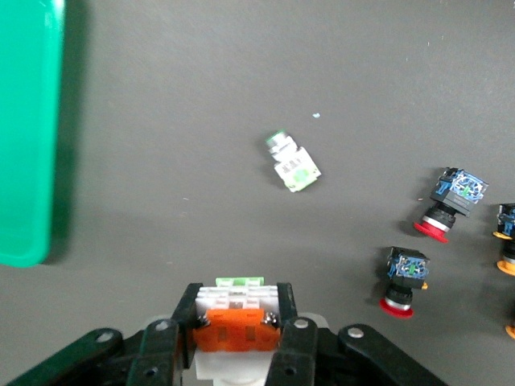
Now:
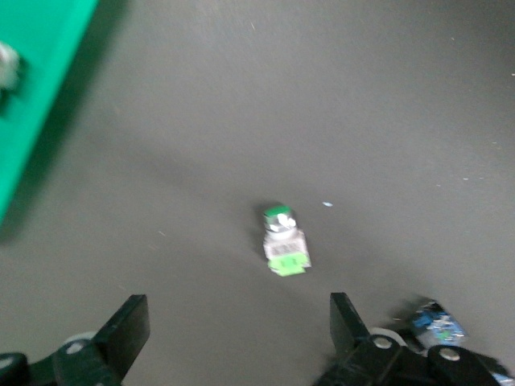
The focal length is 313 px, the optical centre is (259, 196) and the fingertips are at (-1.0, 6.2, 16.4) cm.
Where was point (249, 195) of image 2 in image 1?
[245, 133]
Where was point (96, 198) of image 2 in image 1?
[119, 190]
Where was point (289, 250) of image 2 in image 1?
[297, 163]
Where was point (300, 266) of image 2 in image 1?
[312, 176]
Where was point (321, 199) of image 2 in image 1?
[310, 113]
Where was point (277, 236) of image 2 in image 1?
[282, 156]
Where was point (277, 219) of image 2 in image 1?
[275, 141]
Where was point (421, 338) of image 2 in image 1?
[447, 201]
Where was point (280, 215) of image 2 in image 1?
[277, 135]
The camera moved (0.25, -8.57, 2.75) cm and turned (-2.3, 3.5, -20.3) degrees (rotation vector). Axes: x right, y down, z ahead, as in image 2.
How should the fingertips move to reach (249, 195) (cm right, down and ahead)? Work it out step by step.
Match in image 1: (245, 133)
Lens distortion: small
Without the rotation = (245, 133) rotated by (2.3, -3.5, 20.3) degrees = (251, 116)
Disparity in y = 116 − 195 = -79 px
Pixels from centre = 116 − 196 = -80 px
Depth = (focal length × move down − pixels from centre × move ahead) ÷ disparity = (313 × (-8.57) − (-80) × 2.75) ÷ (-79) = (-2682.41 − (-220)) ÷ (-79) = -2462.41 ÷ (-79) = 31.2 cm
Right of the camera = (x − centre x) × depth ÷ focal length = (249 − 259) × 31.2 ÷ 313 = -1.0 cm
Down from the camera = (y − centre y) × depth ÷ focal length = (195 − 196) × 31.2 ÷ 313 = -0.1 cm
From the fingertips = (right, down, depth) − fingertips = (-1.0, -0.1, 31.2) − (-1.0, 6.2, 16.4) = (0.0, -6.3, 14.8) cm
Between the fingers? no
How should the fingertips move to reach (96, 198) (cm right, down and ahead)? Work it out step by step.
Match in image 1: (119, 190)
Lens distortion: small
Without the rotation = (119, 190) rotated by (2.3, -3.5, 20.3) degrees = (109, 124)
Disparity in y = 124 − 198 = -74 px
Pixels from centre = 124 − 196 = -72 px
Depth = (focal length × move down − pixels from centre × move ahead) ÷ disparity = (313 × (-8.57) − (-72) × 2.75) ÷ (-74) = (-2682.41 − (-198)) ÷ (-74) = -2484.41 ÷ (-74) = 33.6 cm
Right of the camera ≈ -17.8 cm
Down from the camera ≈ 0.2 cm
From the fingertips = (right, down, depth) − fingertips = (-17.8, 0.2, 33.6) − (-1.0, 6.2, 16.4) = (-16.8, -6.0, 17.2) cm
Between the fingers? no
